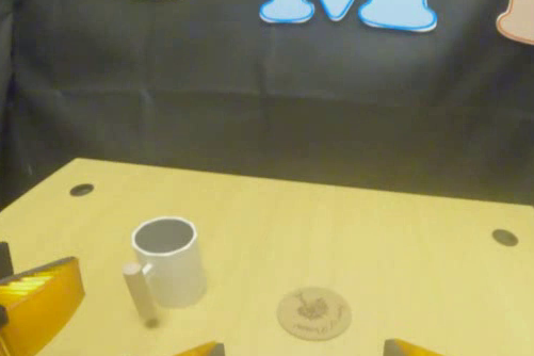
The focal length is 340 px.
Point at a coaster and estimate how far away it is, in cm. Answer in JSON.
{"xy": [314, 312], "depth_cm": 39.9}
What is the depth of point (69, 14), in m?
0.64
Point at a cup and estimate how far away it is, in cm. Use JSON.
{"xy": [171, 260], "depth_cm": 34.5}
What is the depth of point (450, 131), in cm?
68.6
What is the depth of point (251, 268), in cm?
48.0
